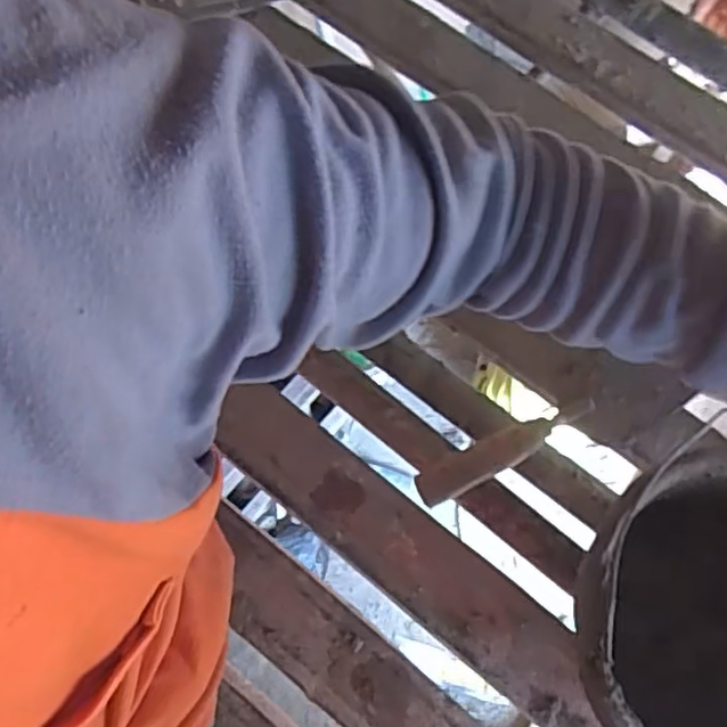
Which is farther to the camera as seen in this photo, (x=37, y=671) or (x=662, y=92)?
(x=662, y=92)

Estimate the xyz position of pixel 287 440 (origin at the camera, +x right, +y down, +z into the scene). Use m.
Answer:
(-0.069, 0.072, 0.649)

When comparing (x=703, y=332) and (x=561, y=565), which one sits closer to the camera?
(x=703, y=332)

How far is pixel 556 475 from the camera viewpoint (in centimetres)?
62.9

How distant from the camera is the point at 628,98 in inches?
29.41

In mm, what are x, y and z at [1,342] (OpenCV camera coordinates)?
(-75, -4, 147)

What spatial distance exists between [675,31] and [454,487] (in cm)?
57.0

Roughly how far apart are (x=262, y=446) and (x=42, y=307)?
51.0 centimetres

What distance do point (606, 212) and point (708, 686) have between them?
395 mm

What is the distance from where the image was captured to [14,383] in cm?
15.4

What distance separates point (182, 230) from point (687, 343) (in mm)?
238

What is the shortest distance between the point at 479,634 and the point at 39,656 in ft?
1.432

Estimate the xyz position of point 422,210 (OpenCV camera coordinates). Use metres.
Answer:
(0.022, -0.057, 0.268)

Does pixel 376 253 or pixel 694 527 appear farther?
pixel 694 527

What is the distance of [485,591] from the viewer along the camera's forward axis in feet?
1.978

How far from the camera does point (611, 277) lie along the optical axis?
0.311m

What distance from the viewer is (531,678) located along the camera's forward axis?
576 millimetres

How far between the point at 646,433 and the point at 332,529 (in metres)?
0.292

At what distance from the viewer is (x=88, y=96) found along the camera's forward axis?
15.4 centimetres

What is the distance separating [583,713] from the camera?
572mm

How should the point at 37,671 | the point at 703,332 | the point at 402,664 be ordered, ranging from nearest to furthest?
1. the point at 37,671
2. the point at 703,332
3. the point at 402,664

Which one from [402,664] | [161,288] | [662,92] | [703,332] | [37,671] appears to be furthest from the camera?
[662,92]

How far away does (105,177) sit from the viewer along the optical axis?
15.5 centimetres
